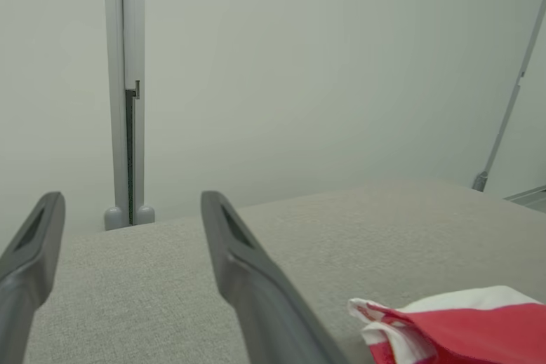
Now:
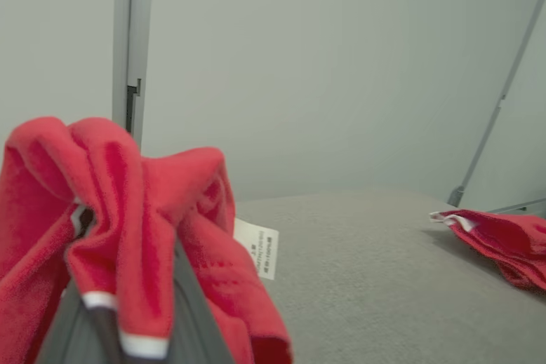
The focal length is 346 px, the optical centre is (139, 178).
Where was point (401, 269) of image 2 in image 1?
[448, 272]
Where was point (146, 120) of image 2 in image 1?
[147, 125]
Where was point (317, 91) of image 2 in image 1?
[326, 81]
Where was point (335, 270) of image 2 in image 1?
[374, 278]
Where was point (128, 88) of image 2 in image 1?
[126, 91]
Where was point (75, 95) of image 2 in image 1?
[70, 102]
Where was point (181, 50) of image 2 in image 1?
[179, 47]
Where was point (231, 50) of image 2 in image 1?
[233, 43]
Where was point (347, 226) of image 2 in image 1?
[378, 226]
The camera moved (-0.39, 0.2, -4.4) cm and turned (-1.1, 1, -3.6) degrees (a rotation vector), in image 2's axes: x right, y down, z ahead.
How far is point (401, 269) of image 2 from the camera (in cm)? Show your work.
Same point in image 1: (448, 272)
Lens distortion: too large to triangulate
Depth by eye ≈ 36.9 cm
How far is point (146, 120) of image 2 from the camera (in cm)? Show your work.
Same point in image 1: (147, 125)
Lens distortion: small
Without the rotation = (147, 125) rotated by (1.1, -1, 3.6) degrees = (145, 119)
Disparity in x = 145 − 146 = -1 px, too small to triangulate
Depth by eye ≈ 71.9 cm
